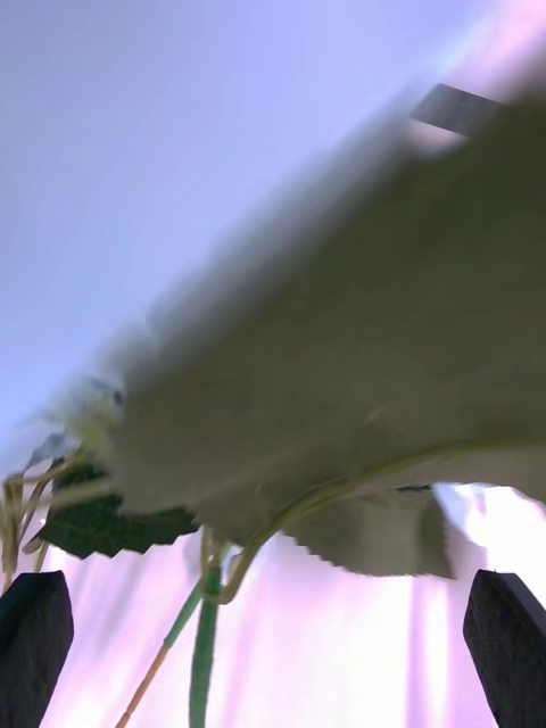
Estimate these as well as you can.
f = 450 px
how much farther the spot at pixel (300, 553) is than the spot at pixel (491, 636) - 11 centimetres
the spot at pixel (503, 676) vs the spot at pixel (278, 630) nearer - the spot at pixel (503, 676)
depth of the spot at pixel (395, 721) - 18 centimetres
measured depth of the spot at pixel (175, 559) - 19 centimetres
